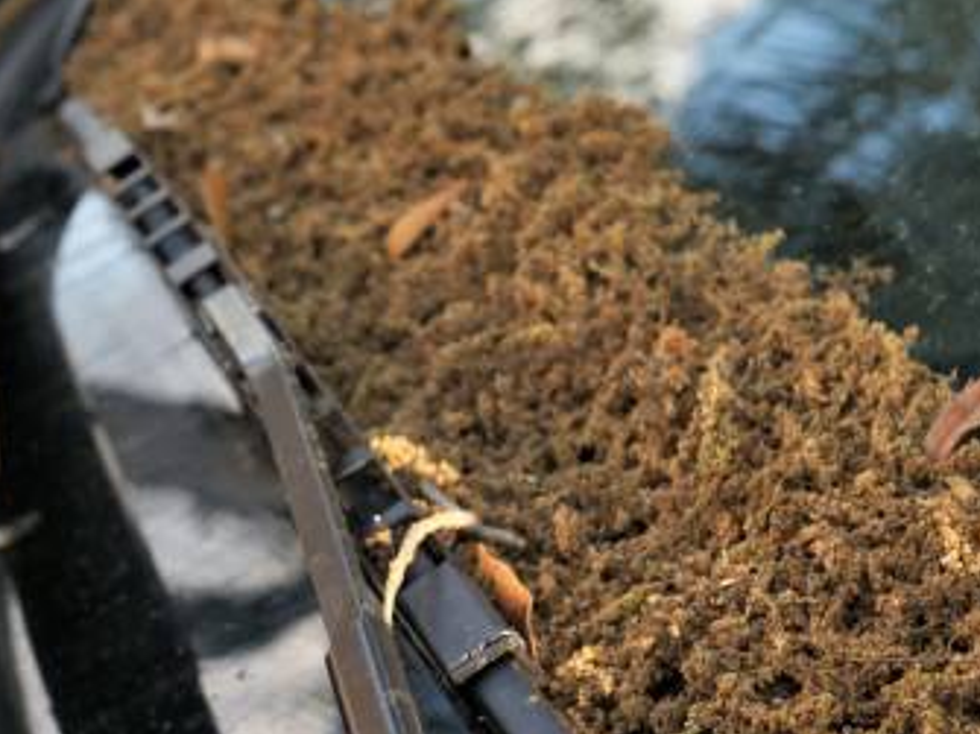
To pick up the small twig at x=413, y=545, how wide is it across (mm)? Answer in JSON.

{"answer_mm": 3}

